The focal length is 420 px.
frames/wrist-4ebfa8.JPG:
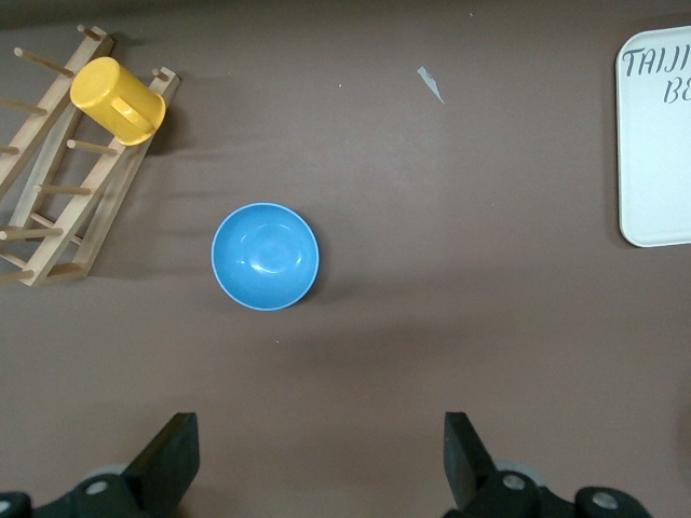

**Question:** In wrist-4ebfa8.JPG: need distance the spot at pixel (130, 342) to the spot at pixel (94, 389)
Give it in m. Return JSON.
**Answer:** {"result_m": 0.091}

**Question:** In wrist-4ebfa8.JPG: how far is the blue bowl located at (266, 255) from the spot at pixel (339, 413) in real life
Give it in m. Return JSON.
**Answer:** {"result_m": 0.246}

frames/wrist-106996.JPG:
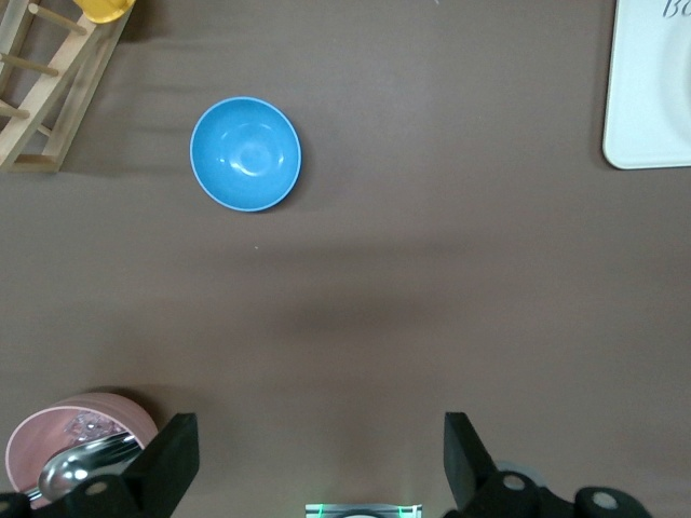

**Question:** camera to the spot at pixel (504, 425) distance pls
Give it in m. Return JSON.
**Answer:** {"result_m": 0.645}

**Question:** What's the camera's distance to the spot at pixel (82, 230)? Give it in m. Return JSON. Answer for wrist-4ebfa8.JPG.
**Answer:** {"result_m": 0.567}

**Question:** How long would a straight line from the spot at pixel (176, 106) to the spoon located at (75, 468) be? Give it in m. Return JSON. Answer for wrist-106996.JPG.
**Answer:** {"result_m": 0.516}

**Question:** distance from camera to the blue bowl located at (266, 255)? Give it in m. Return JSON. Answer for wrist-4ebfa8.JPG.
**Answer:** {"result_m": 0.553}

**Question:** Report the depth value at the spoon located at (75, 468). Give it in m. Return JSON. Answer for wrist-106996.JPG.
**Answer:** {"result_m": 0.577}

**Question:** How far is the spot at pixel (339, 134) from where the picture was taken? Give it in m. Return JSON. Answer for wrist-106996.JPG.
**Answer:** {"result_m": 0.545}

